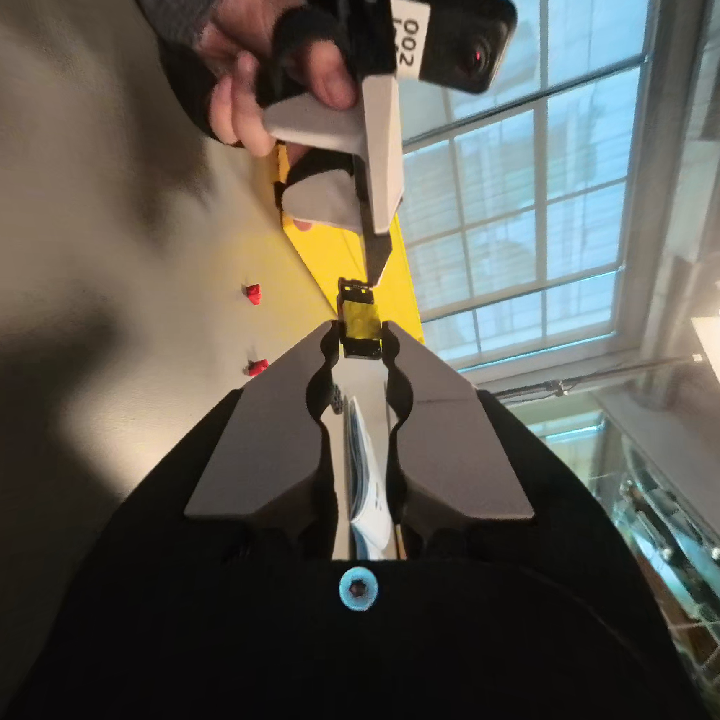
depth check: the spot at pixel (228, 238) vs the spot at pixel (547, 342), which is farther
spot at pixel (547, 342)
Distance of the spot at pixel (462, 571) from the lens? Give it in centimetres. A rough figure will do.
5
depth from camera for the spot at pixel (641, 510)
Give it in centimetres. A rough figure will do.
369
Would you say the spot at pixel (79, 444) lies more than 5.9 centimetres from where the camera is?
yes
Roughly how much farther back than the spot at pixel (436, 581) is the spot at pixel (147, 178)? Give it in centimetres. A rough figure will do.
9
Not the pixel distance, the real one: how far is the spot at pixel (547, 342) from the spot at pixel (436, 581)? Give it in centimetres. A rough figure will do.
407
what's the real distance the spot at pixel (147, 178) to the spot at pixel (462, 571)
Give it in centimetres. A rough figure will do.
18
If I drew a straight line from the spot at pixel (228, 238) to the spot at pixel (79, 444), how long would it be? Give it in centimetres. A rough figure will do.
15
